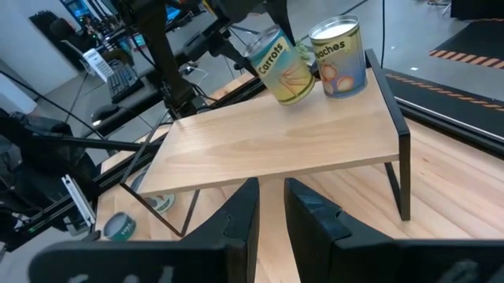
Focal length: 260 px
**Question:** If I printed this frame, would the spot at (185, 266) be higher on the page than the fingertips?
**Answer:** no

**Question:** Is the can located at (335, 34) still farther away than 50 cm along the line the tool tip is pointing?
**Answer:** no

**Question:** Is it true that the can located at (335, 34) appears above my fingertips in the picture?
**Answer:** yes

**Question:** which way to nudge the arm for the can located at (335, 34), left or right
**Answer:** right

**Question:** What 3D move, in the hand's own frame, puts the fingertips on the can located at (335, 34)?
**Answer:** 9.8 cm to the right, 7.1 cm up and 26.0 cm forward

